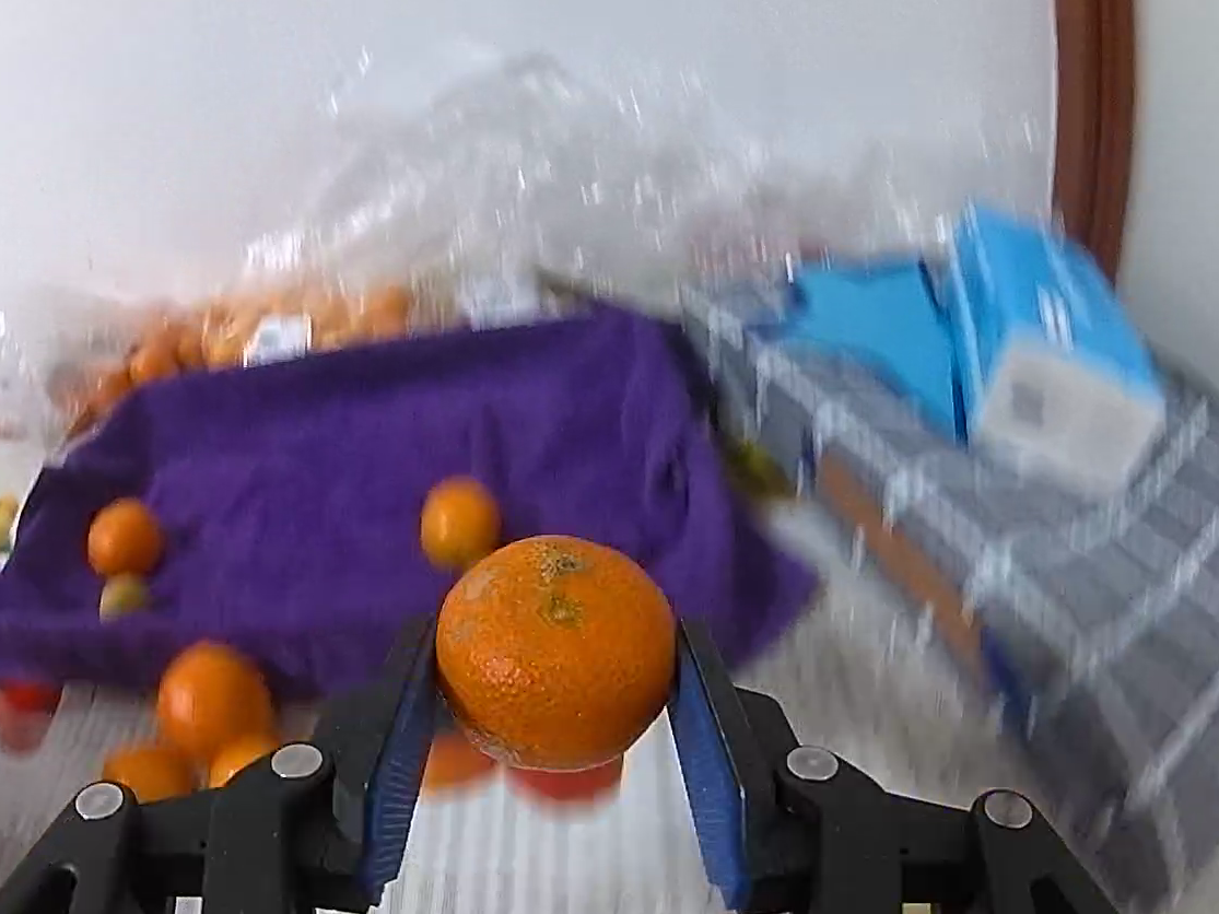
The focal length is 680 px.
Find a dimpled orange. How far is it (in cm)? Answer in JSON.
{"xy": [555, 651], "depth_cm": 10.0}
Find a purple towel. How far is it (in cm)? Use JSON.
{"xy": [346, 441], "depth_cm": 35.6}
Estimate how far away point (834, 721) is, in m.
0.193
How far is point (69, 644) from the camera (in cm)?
21.9
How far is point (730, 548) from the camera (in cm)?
21.8
